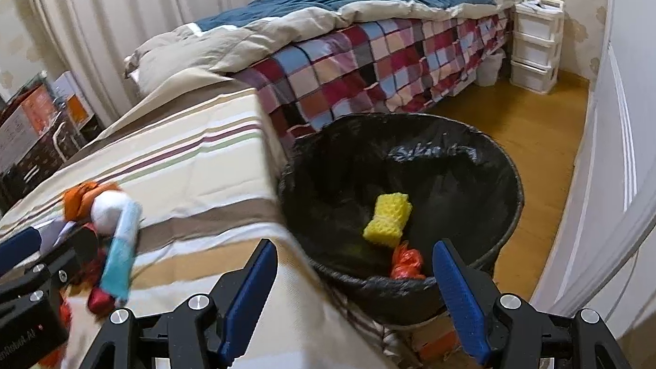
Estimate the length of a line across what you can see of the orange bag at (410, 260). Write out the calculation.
Actual span ≈ 3.9 cm
Edge pixels: (392, 260), (423, 260)
Span in pixels = 423 - 392 = 31 px
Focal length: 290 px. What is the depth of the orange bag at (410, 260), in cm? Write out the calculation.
Distance from the camera = focal length × actual span / span in pixels = 290 × 3.9 / 31 = 36.5 cm
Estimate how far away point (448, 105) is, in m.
1.500
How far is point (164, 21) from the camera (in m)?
1.524
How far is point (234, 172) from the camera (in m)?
0.244
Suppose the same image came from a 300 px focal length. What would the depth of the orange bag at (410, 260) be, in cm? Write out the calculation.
Distance from the camera = focal length × actual span / span in pixels = 300 × 3.9 / 31 = 37.7 cm
